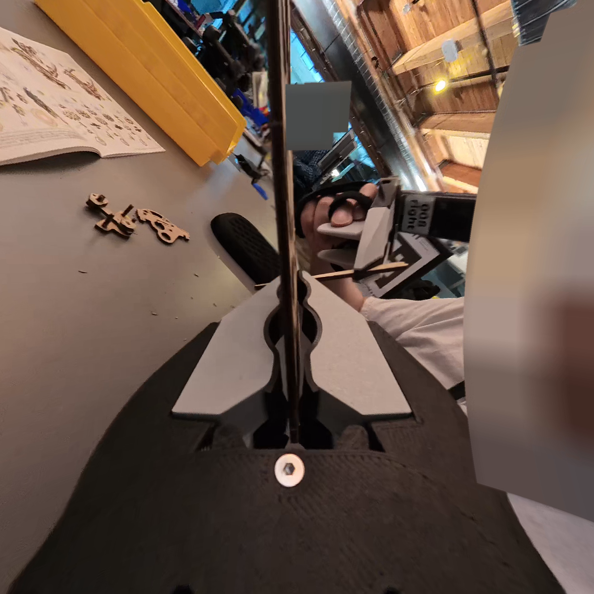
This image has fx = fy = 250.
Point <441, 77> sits 412.3 cm from the camera.
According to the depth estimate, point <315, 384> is 7.2 cm from the camera.
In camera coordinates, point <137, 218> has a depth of 23.6 cm.
